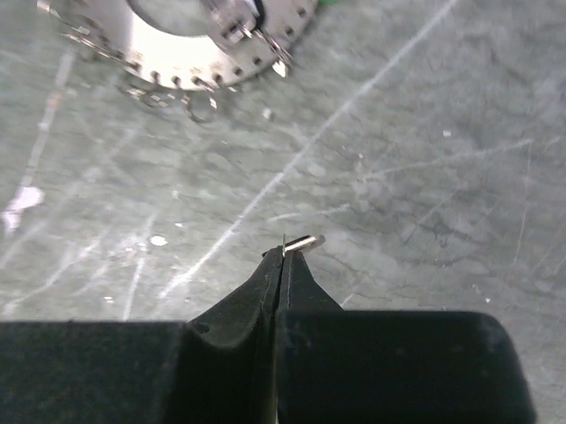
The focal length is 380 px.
Prompt: What's the depth to the point at (x=536, y=290), in inches?
Response: 8.1 inches

Prompt: Would the point at (x=442, y=85) be more than 4 inches from the camera in this shot? Yes or no?
Response: yes

Prompt: Depth reading at the point at (x=26, y=257), in inches?
Response: 9.1 inches

Prompt: In this picture, how far from the camera is the point at (x=319, y=304), in inches?
Response: 3.4 inches

Prompt: Camera-to-point at (x=368, y=26) range, in inches?
Response: 8.0 inches

Prompt: How far into the scene is the point at (x=510, y=177), counting from the camera, in inches?
Response: 8.0 inches

Prompt: The point at (x=510, y=177) is how far from the point at (x=319, y=304), in inches?
Response: 6.7 inches

Prompt: Depth of the point at (x=133, y=318) from the viewer, in inches?
Response: 8.9 inches

